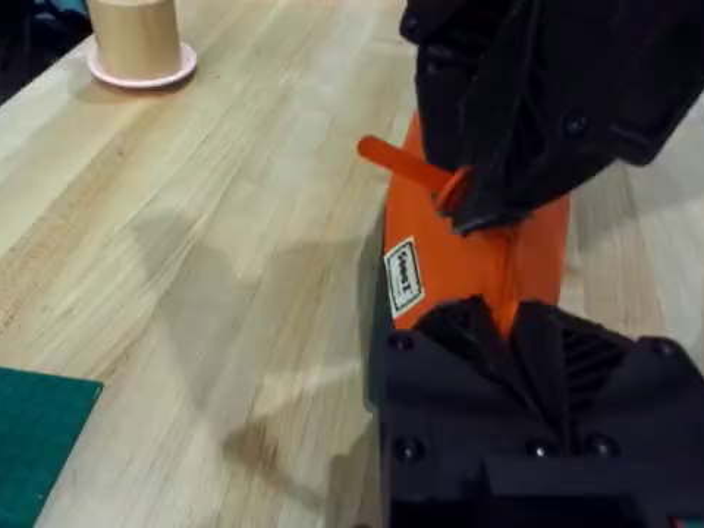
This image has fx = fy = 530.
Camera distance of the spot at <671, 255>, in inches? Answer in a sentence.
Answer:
From the viewpoint of this photo, the spot at <671, 255> is 13.4 in away.
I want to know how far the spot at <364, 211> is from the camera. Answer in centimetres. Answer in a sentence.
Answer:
Seen from the camera, the spot at <364, 211> lies at a depth of 34.2 cm.
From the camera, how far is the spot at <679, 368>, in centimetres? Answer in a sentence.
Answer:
The camera sees the spot at <679, 368> at a depth of 14.1 cm.
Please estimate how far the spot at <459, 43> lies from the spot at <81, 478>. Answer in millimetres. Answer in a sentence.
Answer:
The spot at <459, 43> and the spot at <81, 478> sit about 218 mm from each other.
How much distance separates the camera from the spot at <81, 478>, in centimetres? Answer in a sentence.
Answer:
The depth of the spot at <81, 478> is 21.8 cm.
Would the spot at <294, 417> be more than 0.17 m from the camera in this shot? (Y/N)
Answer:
Y.
